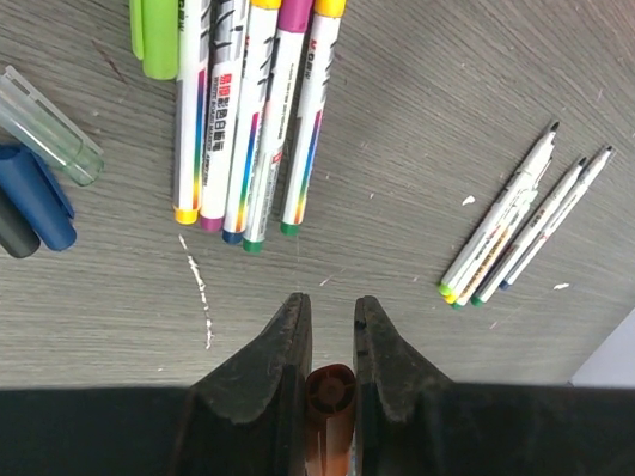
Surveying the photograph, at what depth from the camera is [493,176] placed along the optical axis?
0.320 m

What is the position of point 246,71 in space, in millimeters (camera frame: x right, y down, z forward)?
(-25, -59, 183)

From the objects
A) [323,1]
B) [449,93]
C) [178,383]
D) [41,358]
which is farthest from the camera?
[178,383]

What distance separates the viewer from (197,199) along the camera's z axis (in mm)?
204

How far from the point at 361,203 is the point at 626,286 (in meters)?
0.488

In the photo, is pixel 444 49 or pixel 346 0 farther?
pixel 444 49

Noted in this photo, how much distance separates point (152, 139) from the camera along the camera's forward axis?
0.191 m

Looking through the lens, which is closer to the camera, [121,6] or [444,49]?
[121,6]

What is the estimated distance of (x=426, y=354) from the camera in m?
0.423

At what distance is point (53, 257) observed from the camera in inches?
7.81

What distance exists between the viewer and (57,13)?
0.153 meters

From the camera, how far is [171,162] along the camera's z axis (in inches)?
7.90

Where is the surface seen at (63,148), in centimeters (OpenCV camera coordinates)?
(-8.0, -2.8, 16.7)

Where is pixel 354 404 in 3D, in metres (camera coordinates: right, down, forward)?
(0.008, 0.036, 0.112)

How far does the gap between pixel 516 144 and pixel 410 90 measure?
10.4cm

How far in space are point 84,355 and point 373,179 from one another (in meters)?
0.160

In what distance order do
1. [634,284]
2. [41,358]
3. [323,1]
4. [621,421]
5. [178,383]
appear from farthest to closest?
[634,284] > [178,383] > [41,358] > [323,1] > [621,421]

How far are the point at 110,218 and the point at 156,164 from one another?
2.8 cm

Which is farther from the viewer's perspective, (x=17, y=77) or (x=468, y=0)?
(x=468, y=0)

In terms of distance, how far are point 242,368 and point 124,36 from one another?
0.125 m

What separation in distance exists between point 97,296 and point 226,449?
19.2cm

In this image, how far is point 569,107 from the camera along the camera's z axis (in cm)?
31.8

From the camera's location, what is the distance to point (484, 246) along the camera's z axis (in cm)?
34.7
